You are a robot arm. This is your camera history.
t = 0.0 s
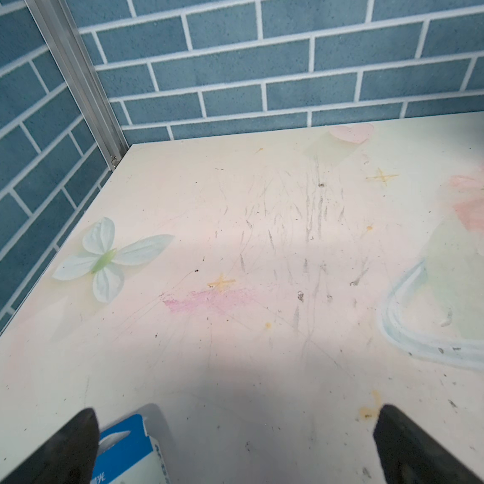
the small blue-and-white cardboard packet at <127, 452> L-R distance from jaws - 60 mm to the left
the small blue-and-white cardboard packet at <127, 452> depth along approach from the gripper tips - 29 mm
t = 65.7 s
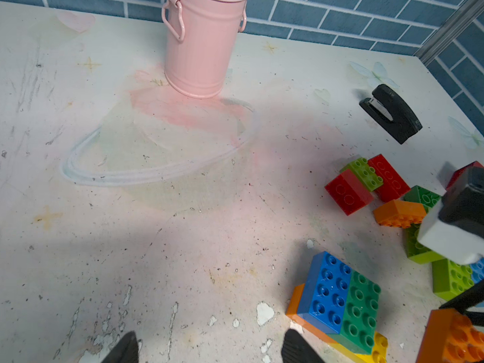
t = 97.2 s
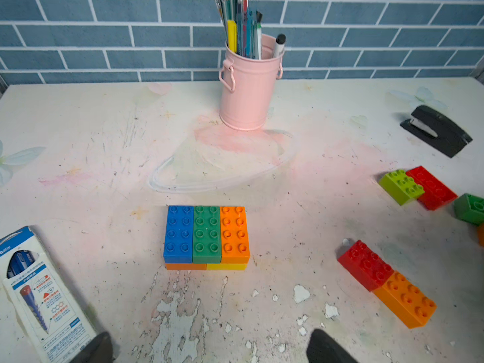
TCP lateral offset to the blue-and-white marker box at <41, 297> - 180 mm to the left
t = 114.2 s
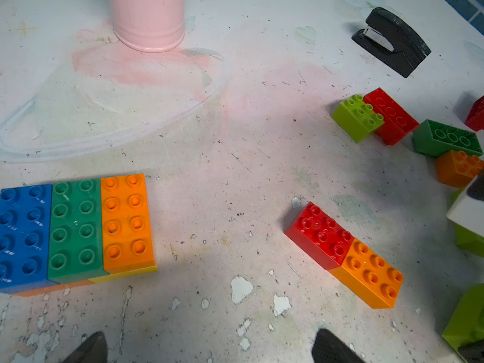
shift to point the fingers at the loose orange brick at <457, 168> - 273 mm to the right; 13 mm up
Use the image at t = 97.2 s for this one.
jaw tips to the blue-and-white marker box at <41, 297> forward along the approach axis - 109 mm
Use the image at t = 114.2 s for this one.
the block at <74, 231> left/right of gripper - left
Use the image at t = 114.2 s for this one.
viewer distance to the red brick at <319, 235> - 190 mm
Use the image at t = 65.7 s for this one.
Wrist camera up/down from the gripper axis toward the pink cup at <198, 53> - up
